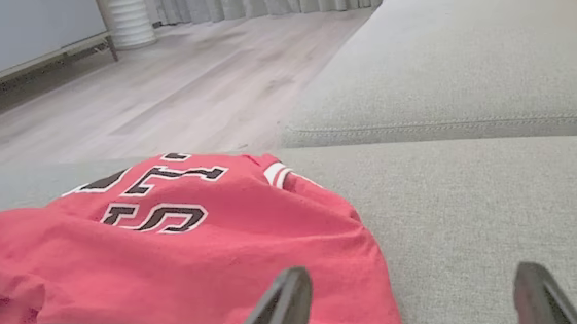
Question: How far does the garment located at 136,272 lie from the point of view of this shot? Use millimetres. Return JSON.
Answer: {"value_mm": 257}

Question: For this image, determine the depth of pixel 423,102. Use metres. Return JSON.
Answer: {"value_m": 0.637}

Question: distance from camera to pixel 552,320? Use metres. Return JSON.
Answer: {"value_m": 0.077}

